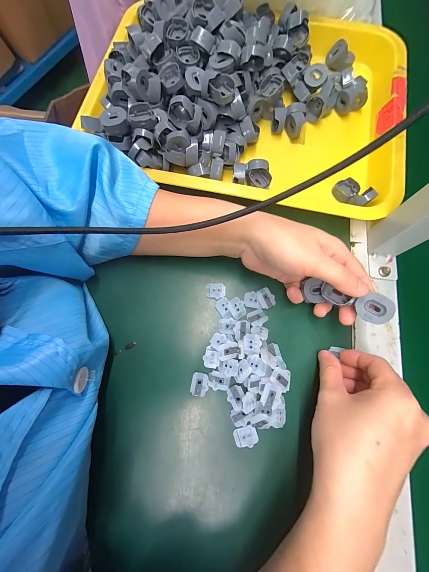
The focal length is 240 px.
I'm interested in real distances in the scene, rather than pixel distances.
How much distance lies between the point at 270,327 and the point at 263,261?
8.0 cm

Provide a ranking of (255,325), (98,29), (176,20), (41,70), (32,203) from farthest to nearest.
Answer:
(41,70)
(98,29)
(176,20)
(255,325)
(32,203)

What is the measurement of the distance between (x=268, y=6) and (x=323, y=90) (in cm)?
14.3

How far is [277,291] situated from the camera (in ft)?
0.865

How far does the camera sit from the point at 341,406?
0.582 feet

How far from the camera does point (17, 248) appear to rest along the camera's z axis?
0.580ft

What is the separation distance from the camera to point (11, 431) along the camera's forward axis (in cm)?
14.9

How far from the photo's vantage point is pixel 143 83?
253 mm

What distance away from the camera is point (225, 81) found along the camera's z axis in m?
0.255

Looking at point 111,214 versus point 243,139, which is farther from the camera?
point 243,139

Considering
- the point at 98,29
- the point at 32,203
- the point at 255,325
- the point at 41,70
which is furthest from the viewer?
the point at 41,70

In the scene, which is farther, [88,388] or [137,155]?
[137,155]

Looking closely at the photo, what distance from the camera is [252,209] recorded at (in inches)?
7.25

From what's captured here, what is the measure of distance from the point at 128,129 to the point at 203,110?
8.7 centimetres

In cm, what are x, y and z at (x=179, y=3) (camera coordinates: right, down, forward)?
(-4.1, -33.7, 27.9)

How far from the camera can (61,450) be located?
17.1 centimetres

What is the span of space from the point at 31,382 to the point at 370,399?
22.8cm

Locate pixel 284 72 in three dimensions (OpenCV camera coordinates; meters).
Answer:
(0.092, -0.282, 0.310)

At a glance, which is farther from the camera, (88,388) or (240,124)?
(240,124)

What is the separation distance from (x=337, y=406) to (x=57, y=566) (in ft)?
0.685

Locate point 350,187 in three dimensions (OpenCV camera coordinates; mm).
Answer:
(164, -120, 288)

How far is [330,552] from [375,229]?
275mm

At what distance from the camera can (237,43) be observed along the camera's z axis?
252 mm
